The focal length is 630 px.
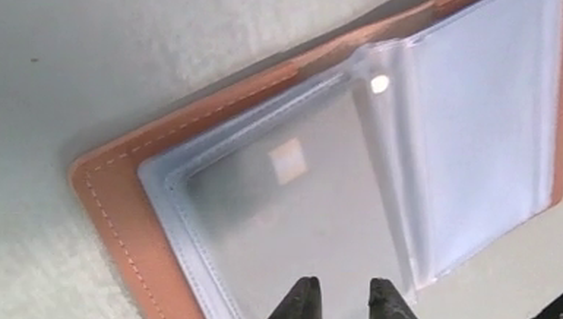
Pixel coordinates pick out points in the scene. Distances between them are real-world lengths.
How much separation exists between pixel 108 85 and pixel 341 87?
0.194 feet

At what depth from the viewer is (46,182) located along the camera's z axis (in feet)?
0.457

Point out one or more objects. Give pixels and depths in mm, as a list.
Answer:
- grey card [275,192]: 171 mm
- holder [487,111]: 195 mm

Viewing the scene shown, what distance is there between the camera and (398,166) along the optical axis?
187mm

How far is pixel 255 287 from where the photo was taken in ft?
0.597

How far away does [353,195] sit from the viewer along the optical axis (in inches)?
7.33

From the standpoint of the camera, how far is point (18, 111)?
131mm

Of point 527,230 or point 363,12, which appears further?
point 527,230

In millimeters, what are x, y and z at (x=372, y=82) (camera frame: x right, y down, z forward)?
(25, -20, 170)

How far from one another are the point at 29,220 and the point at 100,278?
0.024 m

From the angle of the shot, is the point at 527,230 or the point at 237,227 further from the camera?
the point at 527,230

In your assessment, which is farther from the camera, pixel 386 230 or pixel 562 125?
pixel 562 125

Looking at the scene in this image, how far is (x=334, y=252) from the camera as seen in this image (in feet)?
0.634

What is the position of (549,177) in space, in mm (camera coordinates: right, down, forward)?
(102, 7, 230)

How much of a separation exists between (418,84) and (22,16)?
0.101 metres

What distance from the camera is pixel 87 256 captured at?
15.2 cm

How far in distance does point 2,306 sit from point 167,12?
75 mm

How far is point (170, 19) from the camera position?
5.44 inches
